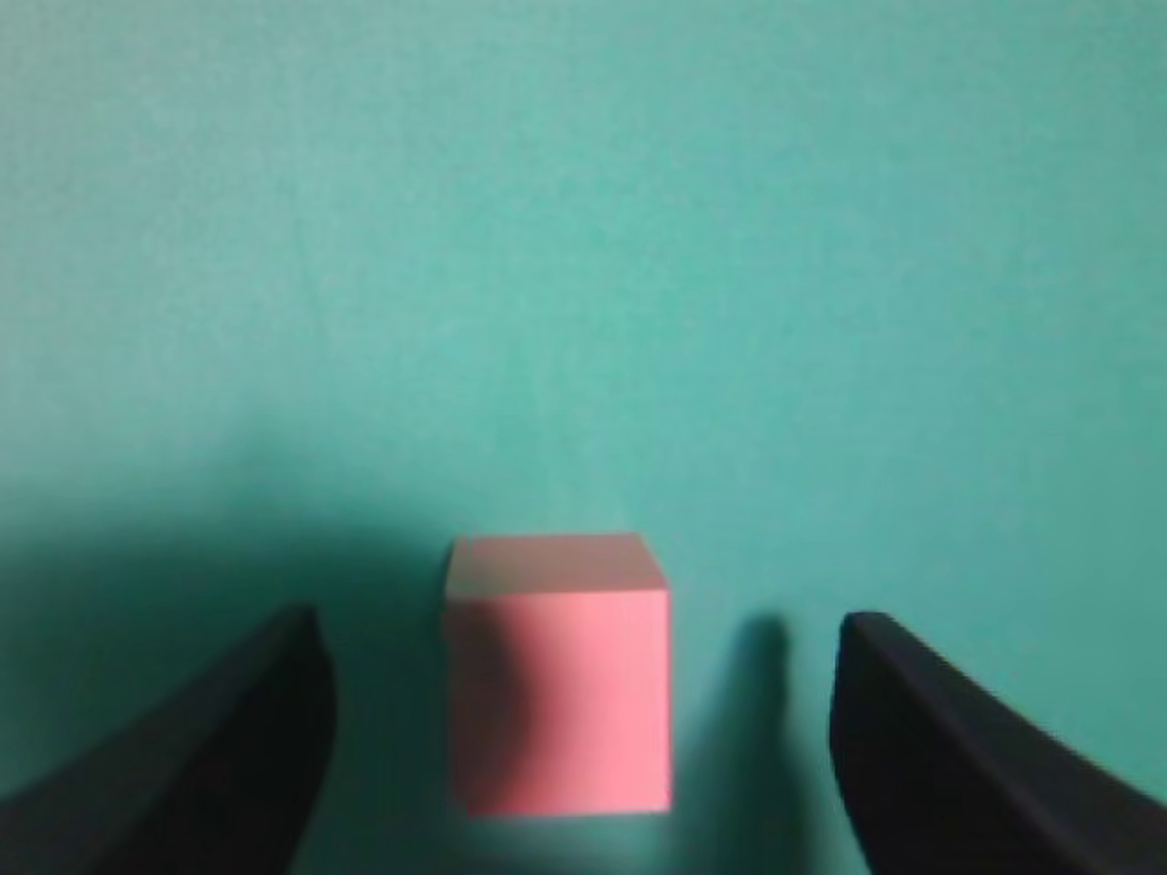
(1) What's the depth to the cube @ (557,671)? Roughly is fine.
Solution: That's 12 centimeters.
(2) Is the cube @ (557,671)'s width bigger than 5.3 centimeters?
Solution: no
